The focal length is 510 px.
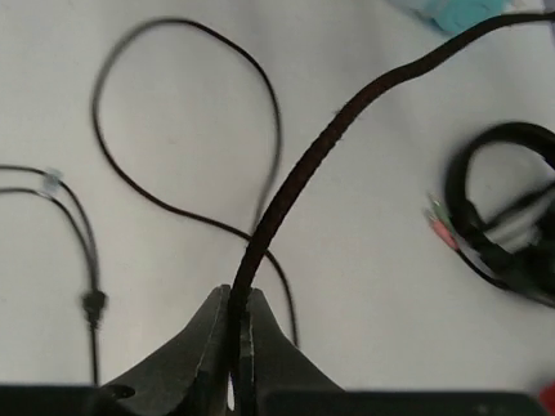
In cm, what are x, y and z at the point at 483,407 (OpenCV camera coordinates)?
(1.4, 1.3, 3.3)

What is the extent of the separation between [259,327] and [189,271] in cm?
29.2

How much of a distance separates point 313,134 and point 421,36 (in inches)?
7.51

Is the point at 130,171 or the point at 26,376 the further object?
the point at 130,171

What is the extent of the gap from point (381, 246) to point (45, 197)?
286mm

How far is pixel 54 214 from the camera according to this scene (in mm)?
366

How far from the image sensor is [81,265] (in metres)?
0.36

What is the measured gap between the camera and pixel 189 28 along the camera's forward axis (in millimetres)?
457

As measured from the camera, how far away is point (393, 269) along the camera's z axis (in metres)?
0.46

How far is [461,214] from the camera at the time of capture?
47.6 cm

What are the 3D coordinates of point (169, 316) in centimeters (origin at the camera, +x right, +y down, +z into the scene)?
(-8.2, 8.2, 37.4)

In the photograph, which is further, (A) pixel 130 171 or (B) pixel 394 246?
(B) pixel 394 246

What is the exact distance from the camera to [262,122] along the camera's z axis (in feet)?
1.49

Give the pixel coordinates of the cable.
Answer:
[362,95]

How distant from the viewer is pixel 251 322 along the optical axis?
110 millimetres

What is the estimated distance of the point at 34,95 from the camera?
387 mm

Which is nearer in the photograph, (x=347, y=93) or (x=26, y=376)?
(x=26, y=376)

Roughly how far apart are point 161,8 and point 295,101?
0.14 m
